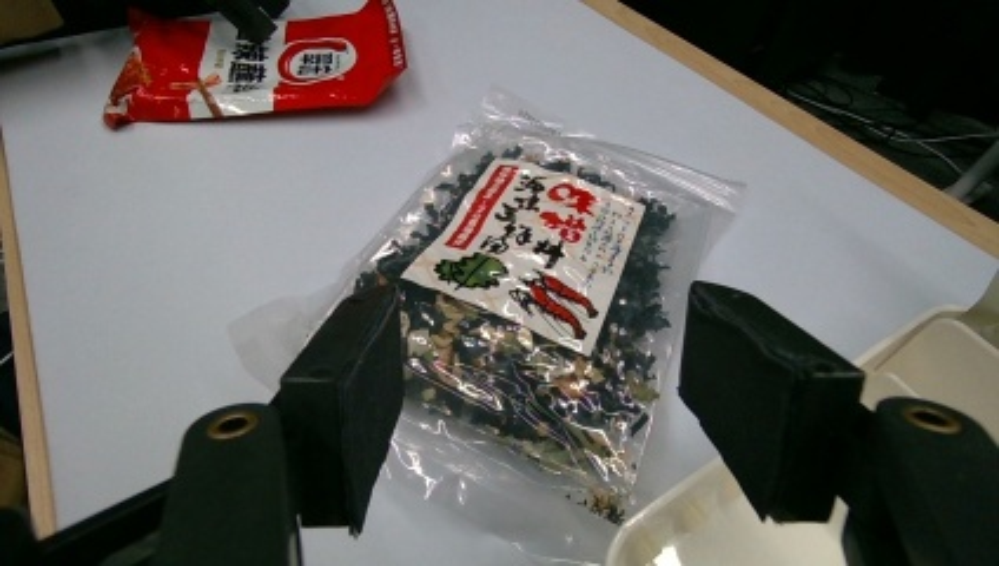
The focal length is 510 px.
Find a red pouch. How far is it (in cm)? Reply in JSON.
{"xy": [199, 74], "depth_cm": 39.0}
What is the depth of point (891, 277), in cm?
31.3
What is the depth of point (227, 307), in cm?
27.0
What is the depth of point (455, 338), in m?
0.24
